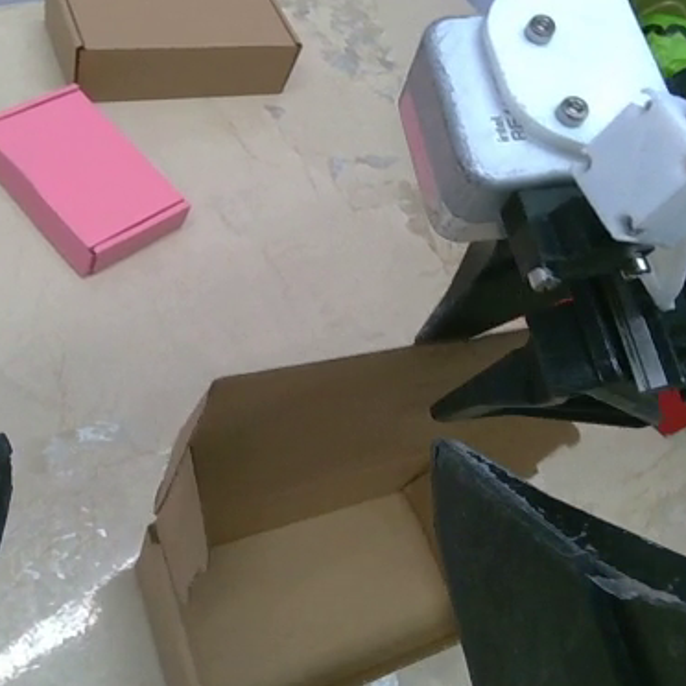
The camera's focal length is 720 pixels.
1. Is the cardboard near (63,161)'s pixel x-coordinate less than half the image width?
yes
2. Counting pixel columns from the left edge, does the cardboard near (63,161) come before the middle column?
yes
